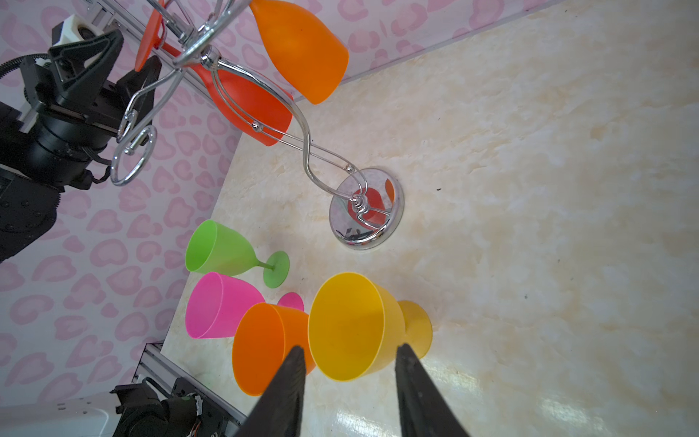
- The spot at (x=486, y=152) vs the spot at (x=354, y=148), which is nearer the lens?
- The spot at (x=486, y=152)
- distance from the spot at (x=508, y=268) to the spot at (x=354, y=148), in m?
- 0.351 metres
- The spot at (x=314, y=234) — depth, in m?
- 0.501 metres
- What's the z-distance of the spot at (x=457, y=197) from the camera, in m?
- 0.372 metres
